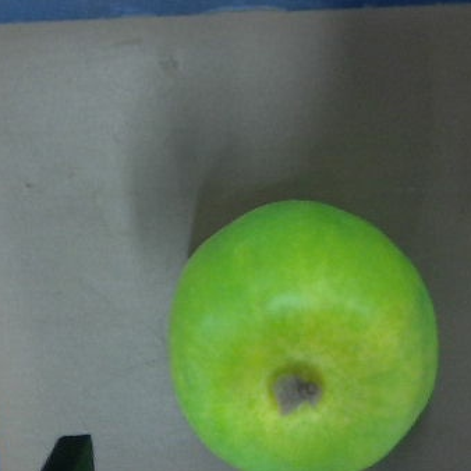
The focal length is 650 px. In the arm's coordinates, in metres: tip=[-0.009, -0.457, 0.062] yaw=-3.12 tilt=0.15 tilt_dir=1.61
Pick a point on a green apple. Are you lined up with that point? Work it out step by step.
Green apple: pixel (305, 329)
Spot straight below the gripper: (283, 423)
Error right in the image ≈ 0.006 m
Error up in the image ≈ 0.025 m
Image right, in the arm's axes = (cos(yaw), sin(yaw)) = (cos(-3.12), sin(-3.12)) = (-1.000, -0.022)
Image up, in the arm's axes = (-sin(yaw), cos(yaw)) = (0.022, -1.000)
Move = error right × image right + error up × image up = 0.006 × (-1.000, -0.022) + 0.025 × (0.022, -1.000) = (-0.005, -0.025) m
Target = tip + move = (-0.009, -0.457) + (-0.005, -0.025) = (-0.014, -0.482) m
Length of the move = √((-0.005)² + (-0.025)²) = 0.025 m
Lined up (within 0.02 m)? 0.025 ≥ 0.02, so no
